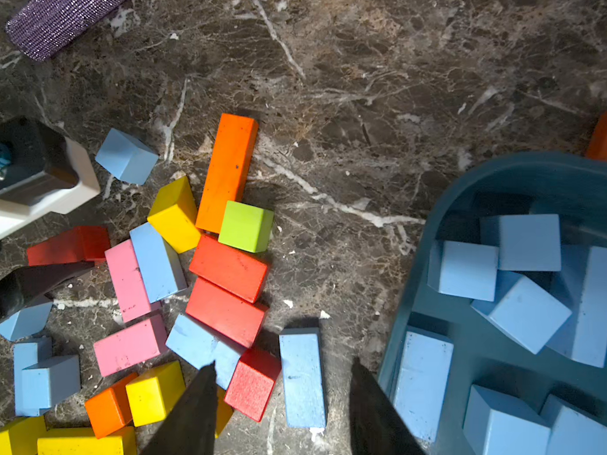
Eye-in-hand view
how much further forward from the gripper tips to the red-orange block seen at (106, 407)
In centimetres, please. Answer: 7.8 cm
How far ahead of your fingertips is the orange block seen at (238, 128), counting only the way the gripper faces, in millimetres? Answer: 174 mm
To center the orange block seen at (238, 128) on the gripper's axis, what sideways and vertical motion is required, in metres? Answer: 0.035 m to the left, then 0.038 m up
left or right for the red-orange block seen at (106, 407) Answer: Left
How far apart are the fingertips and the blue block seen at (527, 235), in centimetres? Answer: 16.4 cm
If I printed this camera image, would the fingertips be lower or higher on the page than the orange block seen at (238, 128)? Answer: Lower
